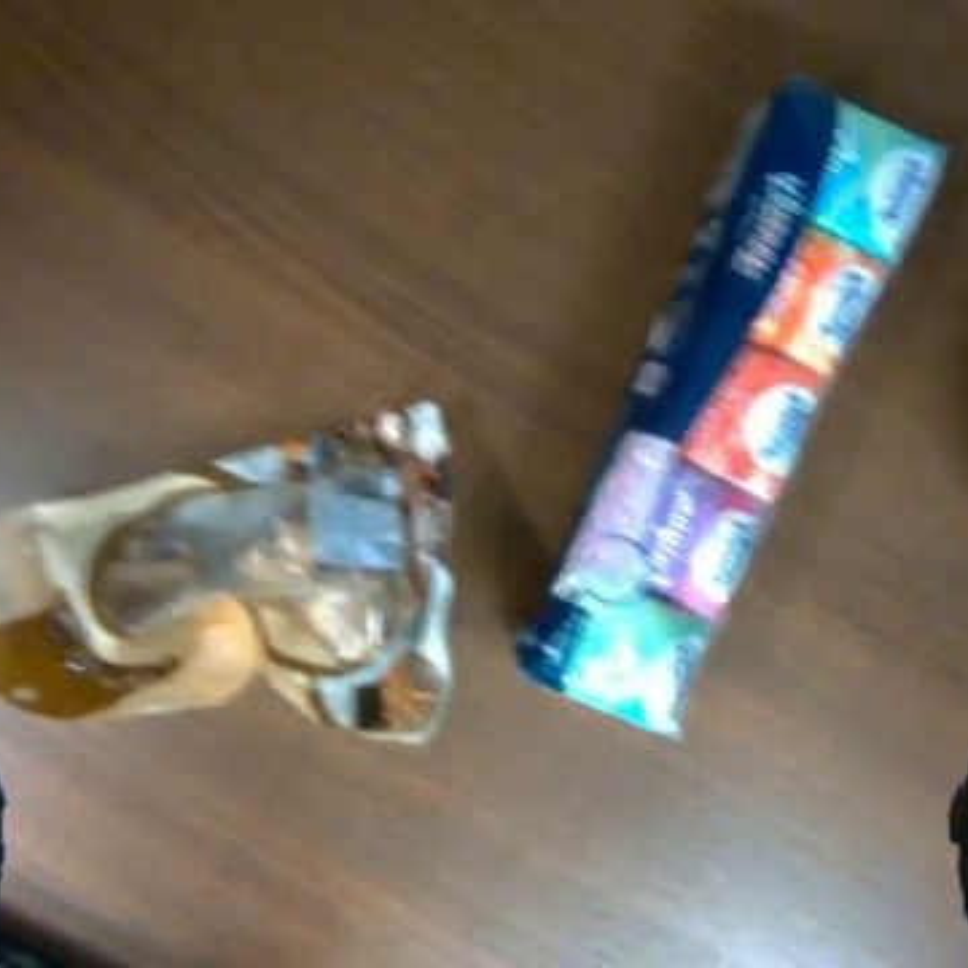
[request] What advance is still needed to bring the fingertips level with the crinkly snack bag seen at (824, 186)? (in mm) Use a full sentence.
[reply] The gripper's remaining advance to be level with the crinkly snack bag seen at (824, 186) is 293 mm.
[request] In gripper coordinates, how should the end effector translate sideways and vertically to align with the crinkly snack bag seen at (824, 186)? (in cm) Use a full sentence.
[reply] It's 12.1 cm to the right and 2.7 cm up in the gripper's frame.
